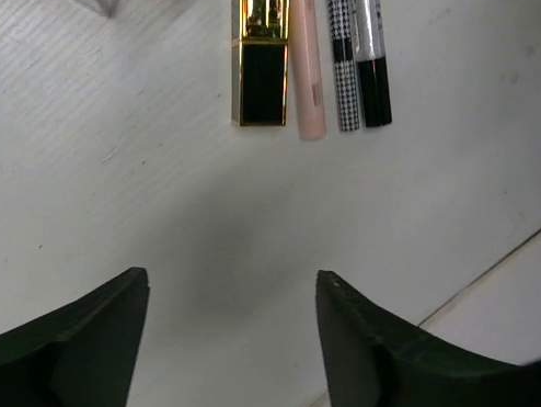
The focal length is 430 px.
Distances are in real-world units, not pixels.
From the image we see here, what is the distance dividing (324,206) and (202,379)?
5.08 inches

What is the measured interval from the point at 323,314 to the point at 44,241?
155 mm

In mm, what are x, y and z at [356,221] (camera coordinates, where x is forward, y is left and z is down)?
(254, -50, 11)

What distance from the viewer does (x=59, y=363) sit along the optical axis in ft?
0.259

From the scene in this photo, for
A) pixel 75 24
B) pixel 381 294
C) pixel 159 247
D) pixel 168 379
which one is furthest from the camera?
pixel 381 294

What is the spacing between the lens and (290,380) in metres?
0.274

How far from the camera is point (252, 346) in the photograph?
10.21 inches

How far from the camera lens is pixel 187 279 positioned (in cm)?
23.7

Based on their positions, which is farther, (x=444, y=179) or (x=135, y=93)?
(x=444, y=179)

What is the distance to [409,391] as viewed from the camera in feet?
0.211

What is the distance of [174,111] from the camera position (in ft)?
0.698

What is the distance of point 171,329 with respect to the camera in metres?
0.243

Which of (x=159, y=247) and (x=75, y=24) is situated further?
(x=159, y=247)

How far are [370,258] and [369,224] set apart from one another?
0.022 meters

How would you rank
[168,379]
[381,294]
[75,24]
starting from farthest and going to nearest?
[381,294], [168,379], [75,24]

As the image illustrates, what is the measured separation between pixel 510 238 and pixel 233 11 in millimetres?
222

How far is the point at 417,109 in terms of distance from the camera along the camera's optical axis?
0.804 feet

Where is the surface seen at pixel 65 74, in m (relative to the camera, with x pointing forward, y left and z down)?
(0.196, 0.095, -0.060)

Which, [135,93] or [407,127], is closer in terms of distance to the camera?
[135,93]

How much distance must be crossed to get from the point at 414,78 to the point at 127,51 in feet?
0.489

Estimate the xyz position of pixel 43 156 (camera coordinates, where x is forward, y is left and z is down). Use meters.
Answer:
(0.202, 0.110, -0.023)

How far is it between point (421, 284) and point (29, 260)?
23.2cm

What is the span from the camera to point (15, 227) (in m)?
0.208
